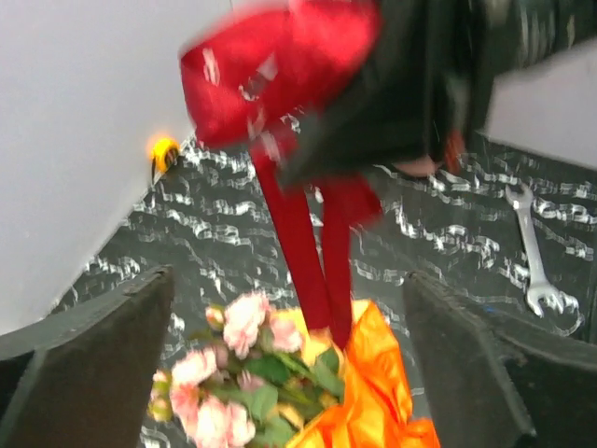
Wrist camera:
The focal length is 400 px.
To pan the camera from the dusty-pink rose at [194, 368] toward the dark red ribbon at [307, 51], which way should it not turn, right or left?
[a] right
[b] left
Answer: b
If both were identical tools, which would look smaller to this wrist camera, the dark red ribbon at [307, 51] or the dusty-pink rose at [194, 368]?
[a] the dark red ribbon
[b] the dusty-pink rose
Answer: b
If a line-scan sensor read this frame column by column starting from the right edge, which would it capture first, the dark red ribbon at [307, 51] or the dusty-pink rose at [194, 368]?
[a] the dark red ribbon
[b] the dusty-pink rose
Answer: a
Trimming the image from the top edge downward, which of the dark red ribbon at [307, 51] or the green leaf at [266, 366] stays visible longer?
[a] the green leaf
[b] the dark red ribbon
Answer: a
